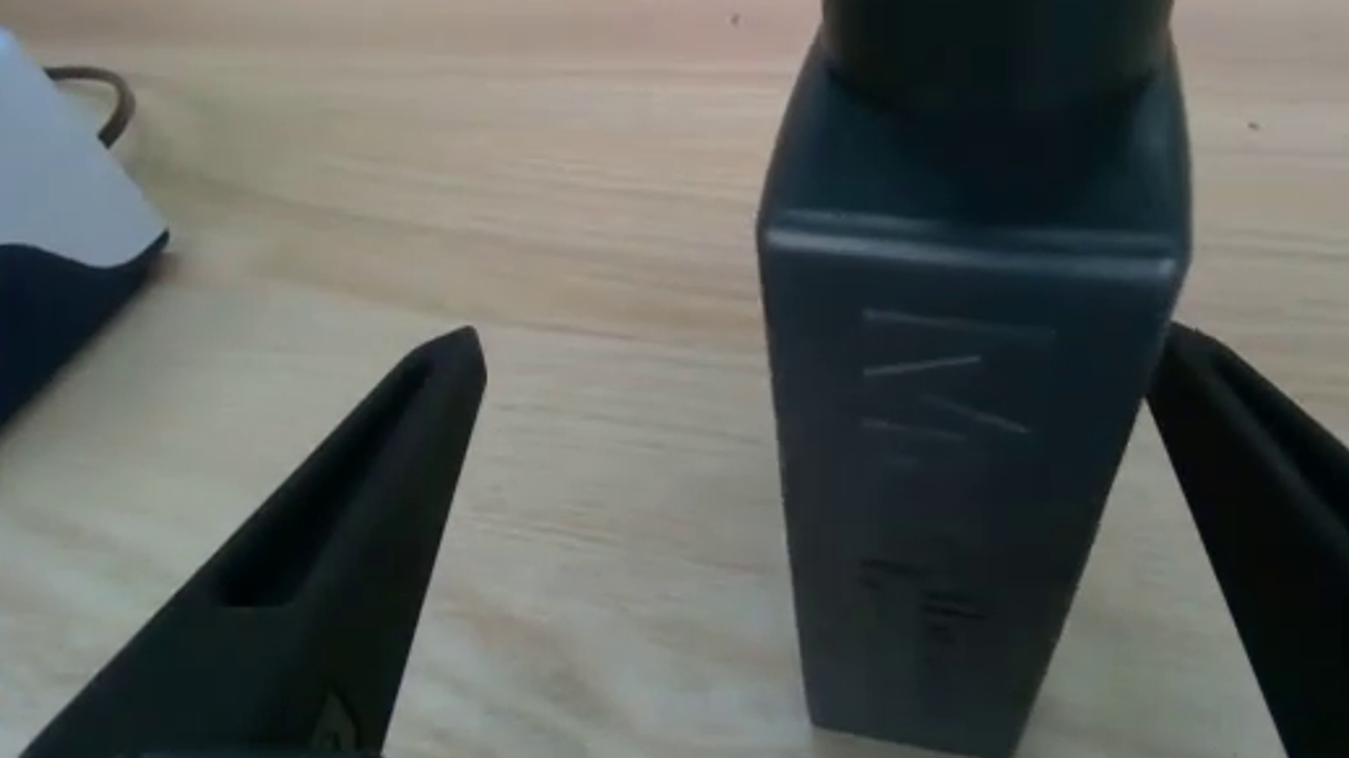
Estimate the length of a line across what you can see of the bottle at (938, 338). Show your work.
True size ≈ 3.3 cm
Edges: (768, 337), (1161, 340)
Size in the image = √((1161 − 768)² + (340 − 337)²) = 393 px
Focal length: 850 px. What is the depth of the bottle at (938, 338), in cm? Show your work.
Depth = focal length × true size ÷ size in the image = 850 × 3.3 ÷ 393 = 7.1 cm
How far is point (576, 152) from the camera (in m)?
0.280
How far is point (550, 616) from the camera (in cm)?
16.4
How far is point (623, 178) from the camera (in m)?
0.269
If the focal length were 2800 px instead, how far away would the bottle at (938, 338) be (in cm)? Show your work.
Depth = focal length × true size ÷ size in the image = 2800 × 3.3 ÷ 393 = 23.5 cm
